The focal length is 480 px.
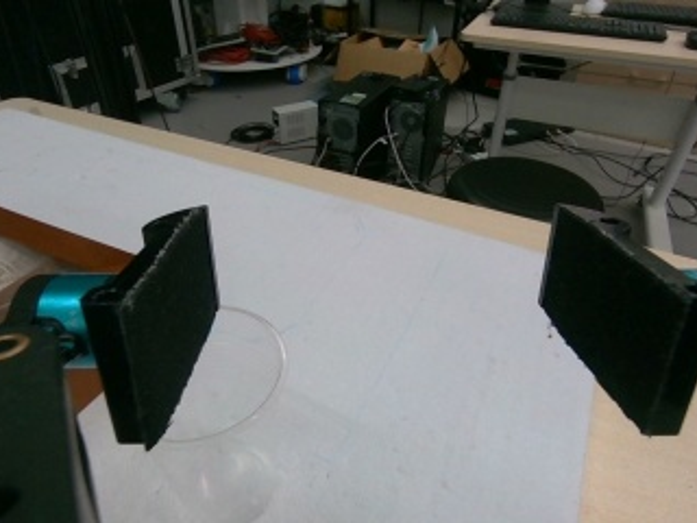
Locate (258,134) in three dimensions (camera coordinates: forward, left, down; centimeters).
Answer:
(228.2, 43.8, -61.7)

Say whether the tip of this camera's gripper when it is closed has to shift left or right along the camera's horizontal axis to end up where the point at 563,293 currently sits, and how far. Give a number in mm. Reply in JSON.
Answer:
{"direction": "right", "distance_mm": 39}

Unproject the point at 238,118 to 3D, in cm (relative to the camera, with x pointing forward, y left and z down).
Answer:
(249.0, 58.2, -75.5)

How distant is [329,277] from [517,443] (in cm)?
18.0

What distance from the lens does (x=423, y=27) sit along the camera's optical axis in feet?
10.549

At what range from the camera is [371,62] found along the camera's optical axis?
103.74 inches

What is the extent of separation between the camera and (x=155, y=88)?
239.2 cm

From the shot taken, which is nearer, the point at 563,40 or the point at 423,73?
the point at 563,40

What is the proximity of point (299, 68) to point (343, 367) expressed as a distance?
2.986m

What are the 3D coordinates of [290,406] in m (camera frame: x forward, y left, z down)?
(0.283, 0.035, 0.087)

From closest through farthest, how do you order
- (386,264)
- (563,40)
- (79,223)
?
1. (386,264)
2. (79,223)
3. (563,40)

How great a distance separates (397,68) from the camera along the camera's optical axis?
2604 millimetres

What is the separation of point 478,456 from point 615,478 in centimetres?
7.2

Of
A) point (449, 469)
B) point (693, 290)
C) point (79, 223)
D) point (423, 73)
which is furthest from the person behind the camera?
point (423, 73)

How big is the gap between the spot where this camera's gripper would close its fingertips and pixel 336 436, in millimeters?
181

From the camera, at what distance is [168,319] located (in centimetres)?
8.5

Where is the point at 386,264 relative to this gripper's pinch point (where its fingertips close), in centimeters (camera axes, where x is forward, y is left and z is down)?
(28.0, -2.4, -0.4)

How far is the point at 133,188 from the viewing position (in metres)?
0.489

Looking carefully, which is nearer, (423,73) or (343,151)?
(343,151)

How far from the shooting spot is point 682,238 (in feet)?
5.470

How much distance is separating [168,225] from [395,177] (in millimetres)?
1830

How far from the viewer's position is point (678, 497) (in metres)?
0.246

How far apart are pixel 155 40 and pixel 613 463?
2.629 m

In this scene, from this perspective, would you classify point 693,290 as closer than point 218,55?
Yes

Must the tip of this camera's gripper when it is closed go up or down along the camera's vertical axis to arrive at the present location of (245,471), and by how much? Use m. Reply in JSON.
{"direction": "down", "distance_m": 0.105}

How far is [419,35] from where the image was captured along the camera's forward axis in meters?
3.106

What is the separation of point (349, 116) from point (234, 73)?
175.7 centimetres
